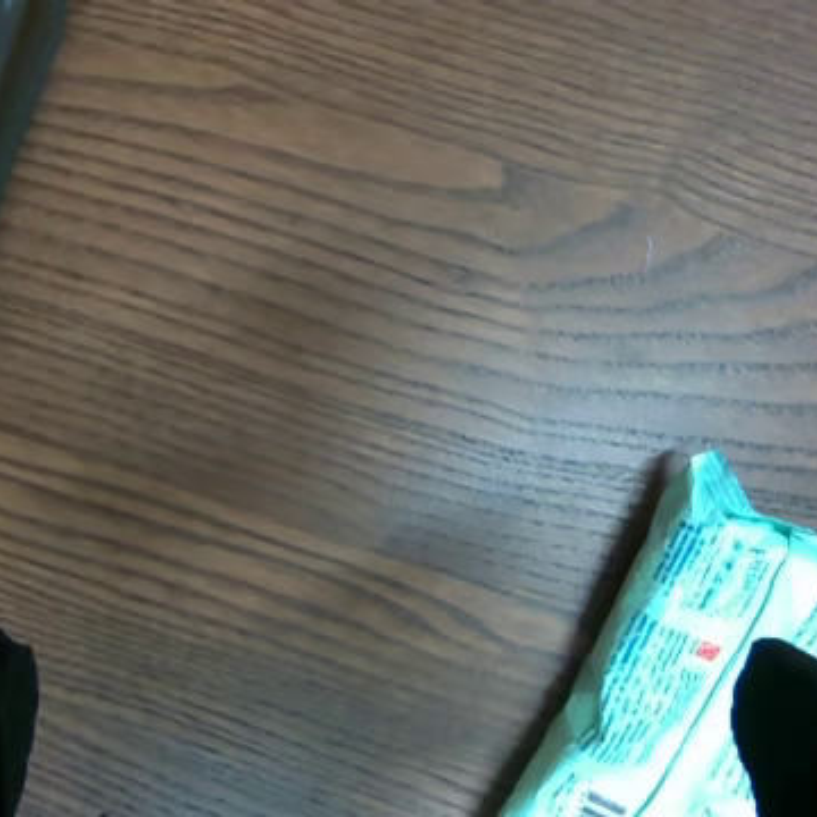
fingertips to the teal packet under 2.7 inches? No
